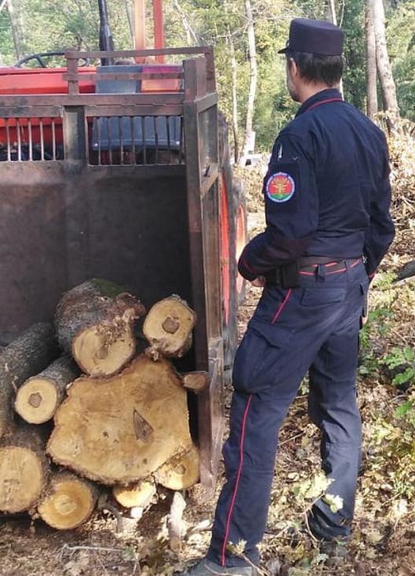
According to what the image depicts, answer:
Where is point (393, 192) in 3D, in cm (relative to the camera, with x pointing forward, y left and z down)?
(941, -228, -118)

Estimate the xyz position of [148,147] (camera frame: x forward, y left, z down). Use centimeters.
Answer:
(401, 31, -74)

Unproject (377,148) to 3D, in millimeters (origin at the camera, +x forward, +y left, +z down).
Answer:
(3064, -680, -559)

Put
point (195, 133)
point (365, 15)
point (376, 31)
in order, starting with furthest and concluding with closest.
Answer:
point (365, 15), point (376, 31), point (195, 133)

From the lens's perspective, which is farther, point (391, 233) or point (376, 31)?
point (376, 31)

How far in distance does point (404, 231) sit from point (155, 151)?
5.66m

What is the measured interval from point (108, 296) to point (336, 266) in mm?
1179

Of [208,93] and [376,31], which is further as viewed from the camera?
[376,31]

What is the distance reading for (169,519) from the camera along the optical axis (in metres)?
3.39

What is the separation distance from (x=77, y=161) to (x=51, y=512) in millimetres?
1631

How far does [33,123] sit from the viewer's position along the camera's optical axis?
4285 millimetres

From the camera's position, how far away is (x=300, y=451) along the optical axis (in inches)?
162

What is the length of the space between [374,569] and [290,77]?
200cm

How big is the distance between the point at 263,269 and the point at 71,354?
3.35ft

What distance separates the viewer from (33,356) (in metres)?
3.65

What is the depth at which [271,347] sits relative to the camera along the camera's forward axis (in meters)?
2.92

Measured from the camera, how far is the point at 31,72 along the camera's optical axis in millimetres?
4789

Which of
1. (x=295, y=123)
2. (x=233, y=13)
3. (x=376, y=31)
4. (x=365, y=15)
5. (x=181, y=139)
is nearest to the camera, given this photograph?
(x=295, y=123)

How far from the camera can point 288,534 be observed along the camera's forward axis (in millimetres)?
3297

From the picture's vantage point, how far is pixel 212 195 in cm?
402

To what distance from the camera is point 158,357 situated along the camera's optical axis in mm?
3398

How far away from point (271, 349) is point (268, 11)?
2810 centimetres
